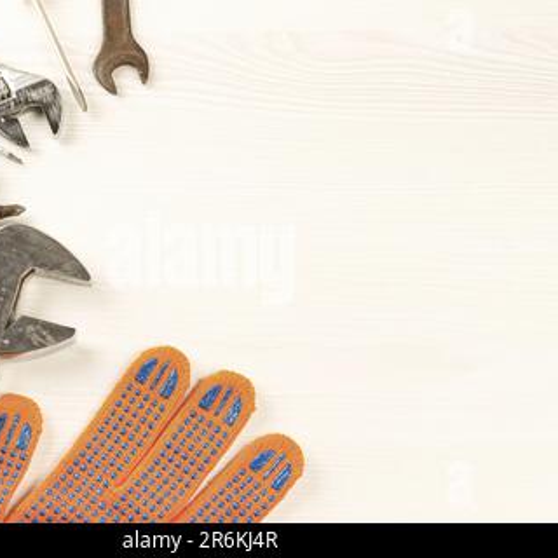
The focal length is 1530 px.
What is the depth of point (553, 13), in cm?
73.2
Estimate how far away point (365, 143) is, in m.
0.727
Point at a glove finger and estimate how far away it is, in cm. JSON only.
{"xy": [112, 442], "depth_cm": 71.4}
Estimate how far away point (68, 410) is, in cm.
71.4
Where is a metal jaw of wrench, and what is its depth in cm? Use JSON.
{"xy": [6, 93], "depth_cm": 71.1}
